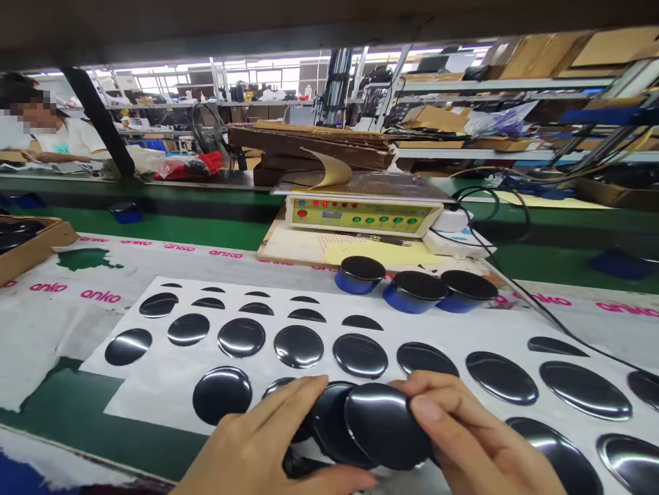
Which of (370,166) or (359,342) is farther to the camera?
(370,166)

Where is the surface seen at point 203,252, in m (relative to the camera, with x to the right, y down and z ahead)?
(-0.230, 0.013, 0.351)

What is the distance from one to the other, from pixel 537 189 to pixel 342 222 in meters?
0.782

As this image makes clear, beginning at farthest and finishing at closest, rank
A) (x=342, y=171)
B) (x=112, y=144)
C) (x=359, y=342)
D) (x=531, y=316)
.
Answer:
(x=112, y=144)
(x=342, y=171)
(x=531, y=316)
(x=359, y=342)

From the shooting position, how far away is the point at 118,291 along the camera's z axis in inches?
9.86

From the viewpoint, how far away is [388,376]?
242 millimetres

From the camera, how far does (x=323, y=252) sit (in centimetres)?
39.5

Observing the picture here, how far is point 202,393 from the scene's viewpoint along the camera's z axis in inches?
7.30

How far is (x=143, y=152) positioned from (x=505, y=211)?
51.97 inches

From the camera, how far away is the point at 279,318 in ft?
0.882

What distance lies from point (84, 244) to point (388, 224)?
1.944 ft

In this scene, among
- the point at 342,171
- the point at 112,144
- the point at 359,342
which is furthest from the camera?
the point at 112,144

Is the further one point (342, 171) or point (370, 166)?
point (370, 166)

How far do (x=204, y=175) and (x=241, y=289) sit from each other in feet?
2.297

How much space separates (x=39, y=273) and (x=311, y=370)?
0.486 m

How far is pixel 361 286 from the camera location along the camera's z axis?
0.328 metres

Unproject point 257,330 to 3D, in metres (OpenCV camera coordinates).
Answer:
(-0.087, 0.134, 0.249)

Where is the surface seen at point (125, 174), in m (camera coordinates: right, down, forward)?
(-0.744, -0.364, 0.618)

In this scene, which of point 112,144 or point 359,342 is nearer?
point 359,342

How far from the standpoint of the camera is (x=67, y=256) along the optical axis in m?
0.283

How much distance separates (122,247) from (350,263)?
0.420 meters

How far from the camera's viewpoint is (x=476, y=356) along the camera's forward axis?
0.289 m

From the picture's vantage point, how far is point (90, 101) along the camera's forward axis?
0.453 m
